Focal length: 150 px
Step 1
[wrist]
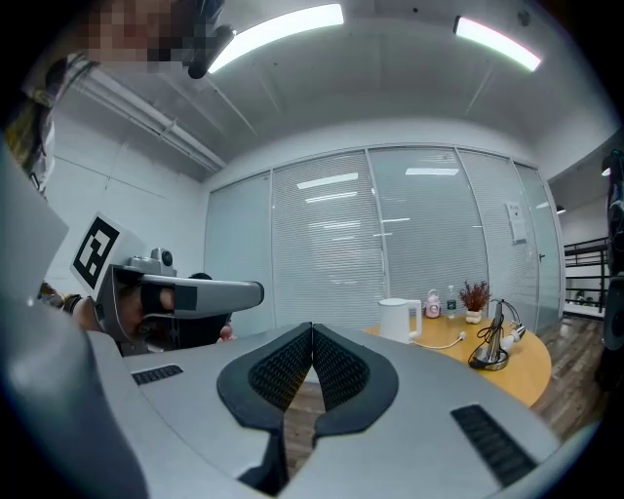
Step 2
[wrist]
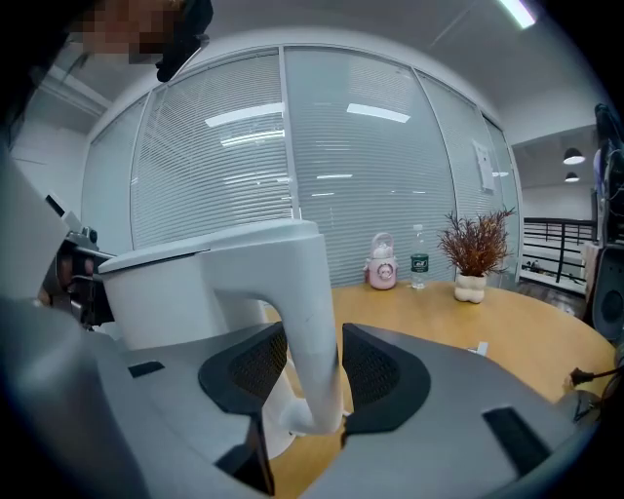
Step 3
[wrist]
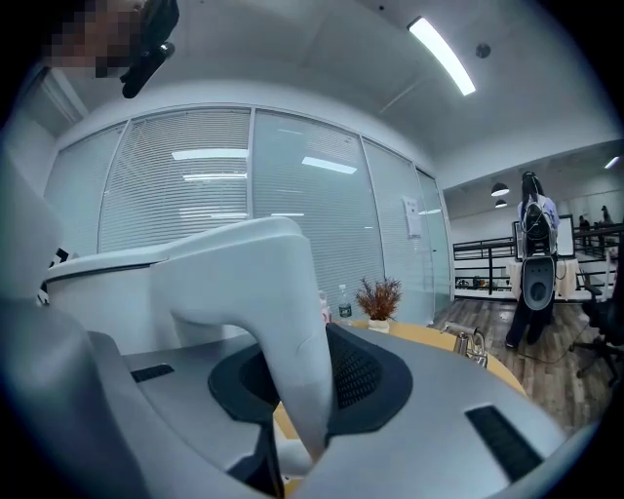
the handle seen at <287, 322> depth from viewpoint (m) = 0.06
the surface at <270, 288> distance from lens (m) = 0.06
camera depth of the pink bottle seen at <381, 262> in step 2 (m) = 0.48
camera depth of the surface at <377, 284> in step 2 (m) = 0.50
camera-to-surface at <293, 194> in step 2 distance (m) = 0.65
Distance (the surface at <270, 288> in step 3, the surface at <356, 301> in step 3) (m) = 1.13
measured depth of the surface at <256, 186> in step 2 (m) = 0.63
